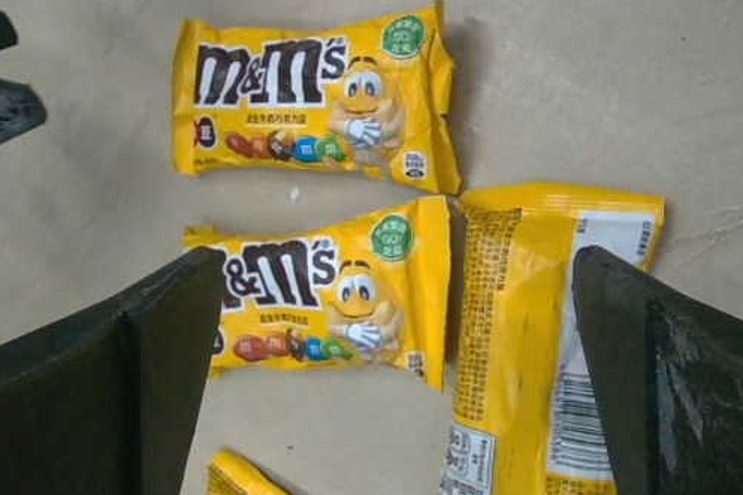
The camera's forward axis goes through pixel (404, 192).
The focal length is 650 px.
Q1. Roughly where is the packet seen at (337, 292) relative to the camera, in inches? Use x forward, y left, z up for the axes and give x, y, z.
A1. [9.0, 0.9, -1.4]

